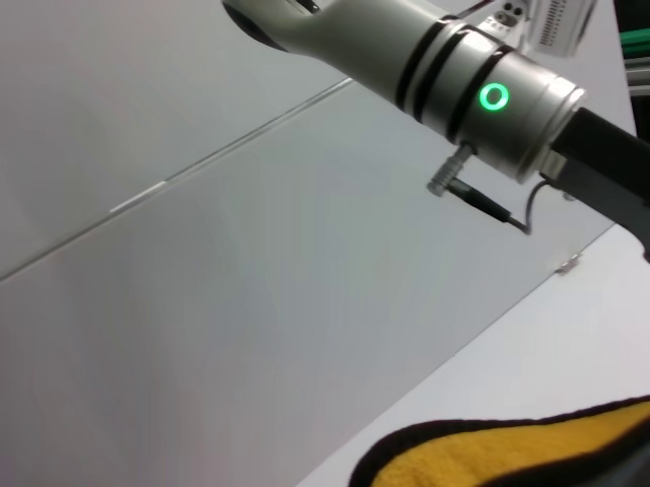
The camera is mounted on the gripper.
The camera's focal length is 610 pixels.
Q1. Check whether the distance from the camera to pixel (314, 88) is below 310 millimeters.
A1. no

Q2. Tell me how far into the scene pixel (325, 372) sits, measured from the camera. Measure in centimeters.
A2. about 67.1 centimeters

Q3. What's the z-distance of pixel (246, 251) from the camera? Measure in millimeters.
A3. about 576 millimeters

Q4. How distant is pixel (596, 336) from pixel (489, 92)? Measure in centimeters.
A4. about 53.6 centimeters

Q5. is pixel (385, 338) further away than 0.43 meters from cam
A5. yes

